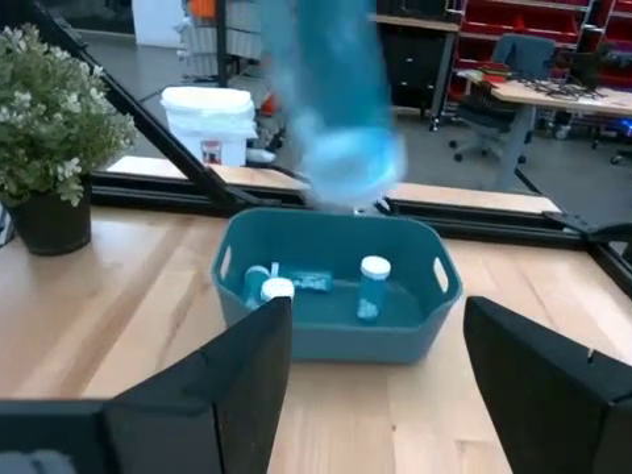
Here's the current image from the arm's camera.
If the gripper's fingertips can go 0.6 m, is the white cap @ x=277, y=287 too far away to reach in a straight line?
A) No
B) Yes
A
What should the robot do to move the bottle @ x=374, y=263 to where the teal bin @ x=315, y=241 is? Give the distances along the camera's left/right, up/down and forward/back.
A) 0.057 m right; 0.020 m up; 0.054 m forward
B) 0.057 m right; 0.020 m down; 0.054 m forward
C) 0.057 m left; 0.020 m down; 0.054 m forward
D) 0.057 m left; 0.020 m up; 0.054 m forward
D
